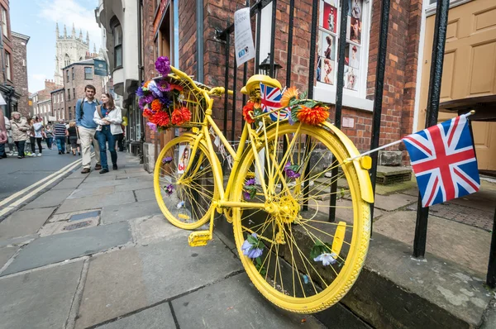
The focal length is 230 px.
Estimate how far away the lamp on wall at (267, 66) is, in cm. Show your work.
Opposite edges: (270, 53), (258, 68)
Physical span ≈ 13.7 cm
Span in pixels = sqrt((270 - 258)^2 + (68 - 53)^2) = 19 px
Depth = focal length * physical span / span in pixels = 230 * 13.7 / 19 = 165.8 cm
